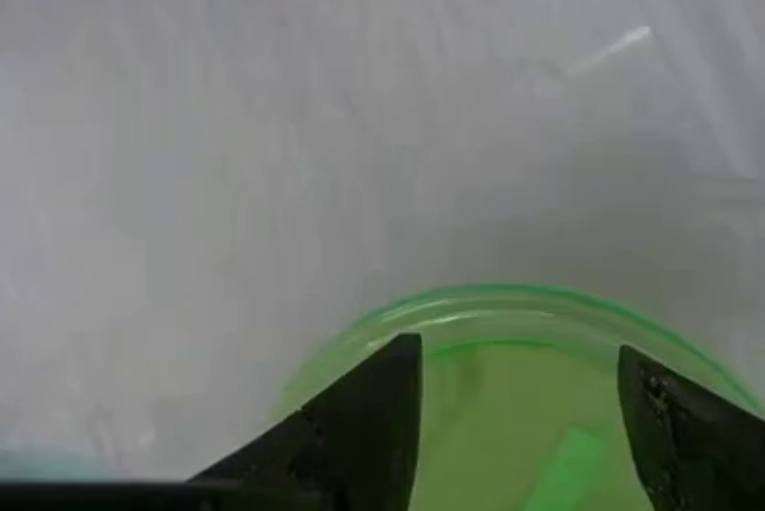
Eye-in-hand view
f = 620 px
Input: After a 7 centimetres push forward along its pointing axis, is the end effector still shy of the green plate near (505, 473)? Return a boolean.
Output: false
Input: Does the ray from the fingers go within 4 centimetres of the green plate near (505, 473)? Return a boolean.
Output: false
